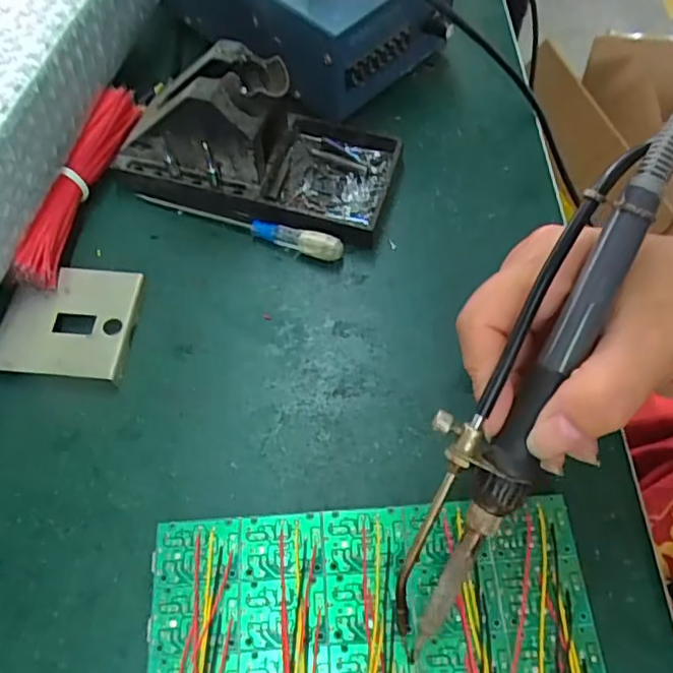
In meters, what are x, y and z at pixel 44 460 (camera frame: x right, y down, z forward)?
(-0.138, 0.058, 0.287)

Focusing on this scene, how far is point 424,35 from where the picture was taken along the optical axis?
0.398m

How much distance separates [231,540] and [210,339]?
0.353 ft

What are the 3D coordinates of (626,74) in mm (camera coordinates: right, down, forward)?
(457, -412, 956)

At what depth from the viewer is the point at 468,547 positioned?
21.7 cm

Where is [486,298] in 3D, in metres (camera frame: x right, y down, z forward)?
(0.052, -0.013, 0.210)

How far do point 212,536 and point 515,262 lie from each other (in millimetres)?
165

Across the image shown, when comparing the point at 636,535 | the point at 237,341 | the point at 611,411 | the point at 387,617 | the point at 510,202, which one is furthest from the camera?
the point at 510,202

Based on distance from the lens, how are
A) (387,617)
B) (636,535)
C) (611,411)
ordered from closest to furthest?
(611,411) < (387,617) < (636,535)

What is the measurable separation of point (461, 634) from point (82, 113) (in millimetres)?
327

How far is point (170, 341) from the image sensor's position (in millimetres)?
317

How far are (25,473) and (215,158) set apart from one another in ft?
0.623

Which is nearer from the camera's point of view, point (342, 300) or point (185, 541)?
point (185, 541)

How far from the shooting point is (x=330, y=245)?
333mm

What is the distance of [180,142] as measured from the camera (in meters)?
0.338

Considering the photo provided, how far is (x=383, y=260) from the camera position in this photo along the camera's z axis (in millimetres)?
346

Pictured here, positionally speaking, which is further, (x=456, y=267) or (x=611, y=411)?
(x=456, y=267)

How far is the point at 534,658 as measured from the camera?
23.4 cm

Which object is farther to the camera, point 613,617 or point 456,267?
point 456,267

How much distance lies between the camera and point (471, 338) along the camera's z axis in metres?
0.213

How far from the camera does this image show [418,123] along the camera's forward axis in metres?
0.400

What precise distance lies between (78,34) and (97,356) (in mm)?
180

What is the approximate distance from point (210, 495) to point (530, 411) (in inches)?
5.97
